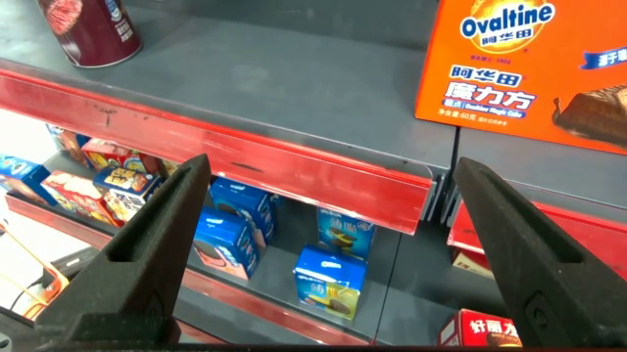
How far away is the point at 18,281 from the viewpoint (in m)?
1.171

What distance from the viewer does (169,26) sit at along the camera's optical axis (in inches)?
13.68

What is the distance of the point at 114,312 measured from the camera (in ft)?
0.205

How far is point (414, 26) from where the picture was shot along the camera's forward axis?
0.329m

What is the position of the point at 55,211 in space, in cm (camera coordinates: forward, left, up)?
(71.1, 57.5, -8.2)

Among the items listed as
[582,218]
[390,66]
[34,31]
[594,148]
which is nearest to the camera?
[582,218]

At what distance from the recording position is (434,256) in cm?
61.9

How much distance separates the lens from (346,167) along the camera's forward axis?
0.216 metres

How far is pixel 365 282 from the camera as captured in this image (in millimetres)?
598

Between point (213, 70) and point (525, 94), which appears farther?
point (213, 70)

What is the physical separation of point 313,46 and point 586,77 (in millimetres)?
213

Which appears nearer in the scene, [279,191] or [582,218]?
[582,218]

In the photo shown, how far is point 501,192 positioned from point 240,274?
55.0 centimetres

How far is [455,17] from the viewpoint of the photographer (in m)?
0.179

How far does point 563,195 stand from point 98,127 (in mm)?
358

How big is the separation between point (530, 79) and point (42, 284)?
1.534 meters

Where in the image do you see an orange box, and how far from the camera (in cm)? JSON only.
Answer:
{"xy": [534, 68], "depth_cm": 18.4}

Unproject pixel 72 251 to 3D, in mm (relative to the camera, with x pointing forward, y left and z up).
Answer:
(1227, 924, -296)
